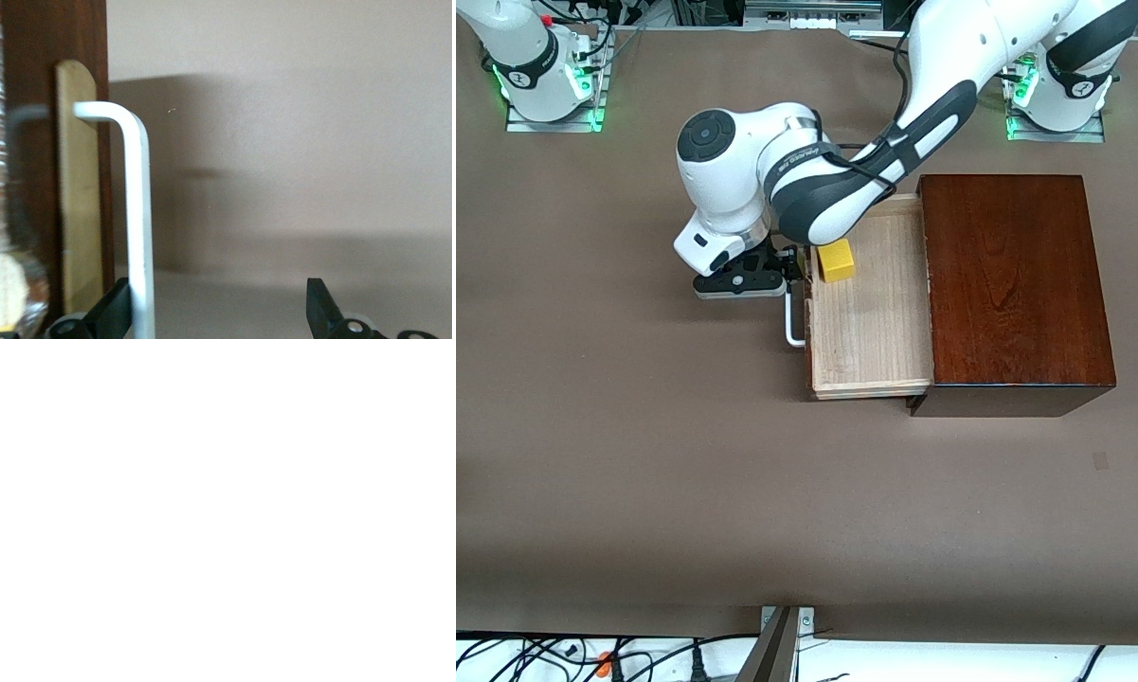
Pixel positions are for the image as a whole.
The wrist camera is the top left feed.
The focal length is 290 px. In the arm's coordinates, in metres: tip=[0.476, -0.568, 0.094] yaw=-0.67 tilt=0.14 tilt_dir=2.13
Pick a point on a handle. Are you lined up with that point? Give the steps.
Handle: pixel (139, 217)
Going straight down, the gripper lands at: (244, 238)
Offset right in the image: about -0.033 m
Offset up in the image: about 0.044 m
Image right, in the arm's axes = (cos(yaw), sin(yaw)) = (cos(-0.67), sin(-0.67)) = (0.784, -0.621)
Image up, in the arm's axes = (-sin(yaw), cos(yaw)) = (0.621, 0.784)
Move = offset right * image right + offset up * image up = -0.033 * (0.784, -0.621) + 0.044 * (0.621, 0.784) = (0.001, 0.055) m
New position = tip + move = (0.476, -0.568) + (0.001, 0.055) = (0.477, -0.513) m
Length of the move = sqrt(0.001^2 + 0.055^2) = 0.055 m
Lined up (within 0.02 m)? 0.055 >= 0.02, so no
